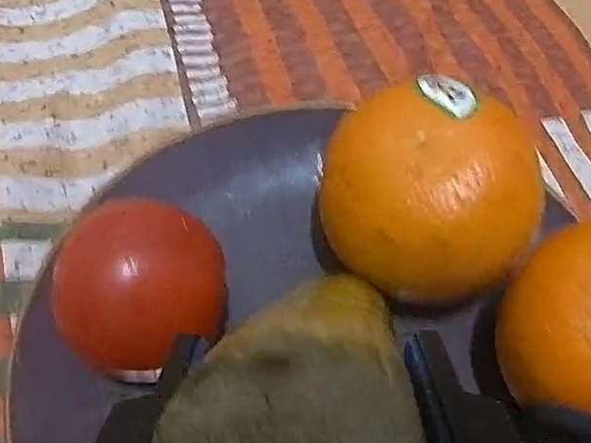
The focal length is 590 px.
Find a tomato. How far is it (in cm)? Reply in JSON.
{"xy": [137, 266], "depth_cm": 14.0}
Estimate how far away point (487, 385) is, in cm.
17.2
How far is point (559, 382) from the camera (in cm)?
13.5
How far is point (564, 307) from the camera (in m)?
0.138
